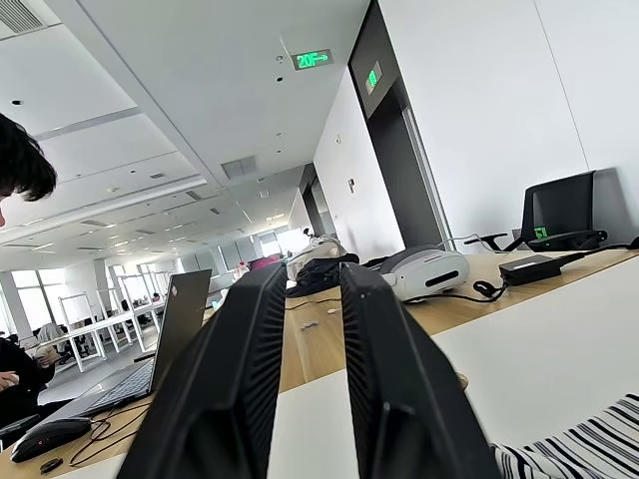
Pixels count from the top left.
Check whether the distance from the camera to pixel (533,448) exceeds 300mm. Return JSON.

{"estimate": false}

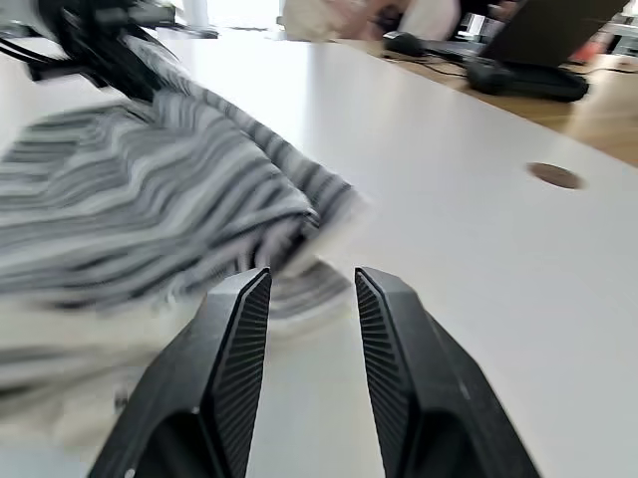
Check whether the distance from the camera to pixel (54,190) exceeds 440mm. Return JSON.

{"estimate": false}

